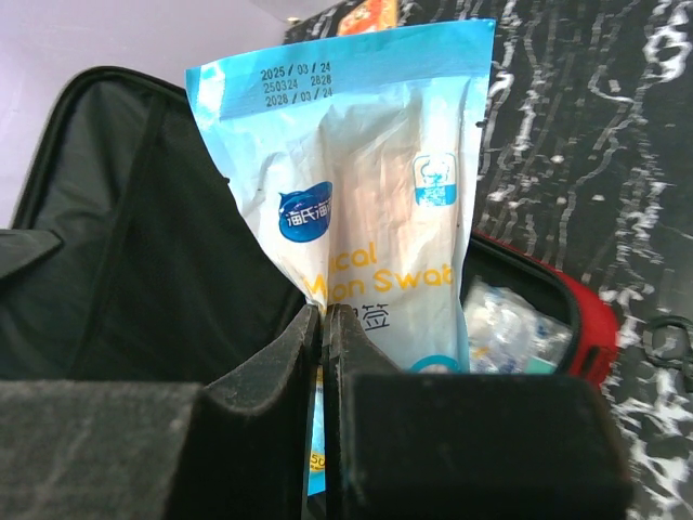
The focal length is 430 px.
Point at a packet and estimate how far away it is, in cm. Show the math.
Location: (342, 140)
Opposite edges: (226, 177), (473, 197)
Size in pixels = √((473 - 226)² + (197 - 177)²) = 248 px
Real size ≈ 7.9 cm
Depth = focal length · real size / size in pixels = 430 · 7.9 / 248 = 13.7 cm
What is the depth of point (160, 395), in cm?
3.2
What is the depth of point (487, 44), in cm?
12.7
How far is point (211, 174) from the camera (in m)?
0.346
